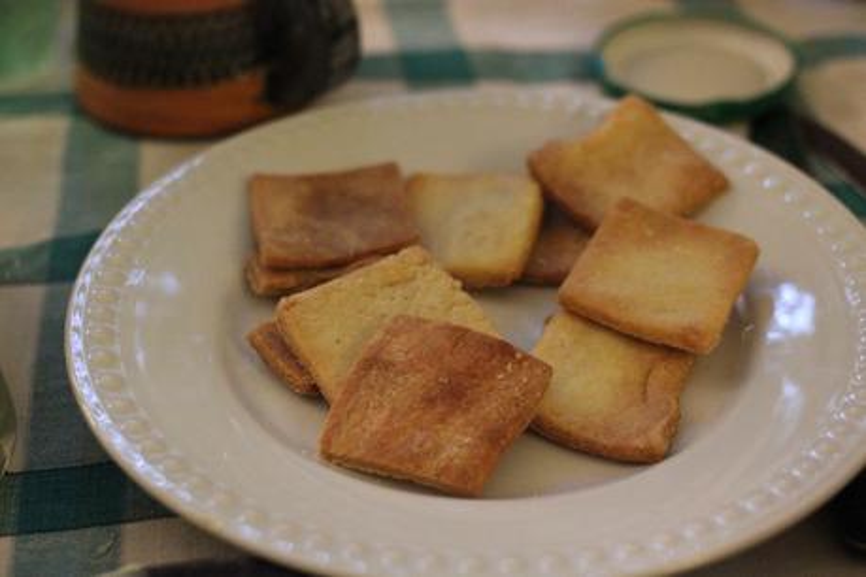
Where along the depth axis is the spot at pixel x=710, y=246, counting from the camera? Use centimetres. Estimated at 50.6 cm.
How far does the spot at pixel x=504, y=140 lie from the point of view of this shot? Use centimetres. That's 58.2 cm.
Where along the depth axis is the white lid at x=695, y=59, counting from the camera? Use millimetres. Roughly 652 mm.
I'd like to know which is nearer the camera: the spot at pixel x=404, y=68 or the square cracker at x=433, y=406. That's the square cracker at x=433, y=406.
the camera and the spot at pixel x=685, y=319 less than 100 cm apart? yes
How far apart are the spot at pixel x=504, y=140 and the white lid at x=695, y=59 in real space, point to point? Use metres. About 0.109 m, straight-line.
